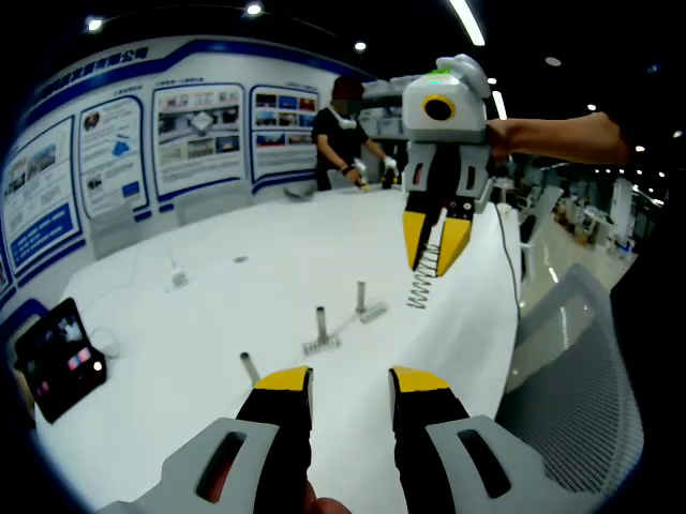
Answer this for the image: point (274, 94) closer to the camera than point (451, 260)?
no
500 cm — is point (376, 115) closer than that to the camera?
yes
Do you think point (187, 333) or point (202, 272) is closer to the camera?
point (187, 333)
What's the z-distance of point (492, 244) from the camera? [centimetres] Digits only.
64.8
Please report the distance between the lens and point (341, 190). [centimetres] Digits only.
150.6
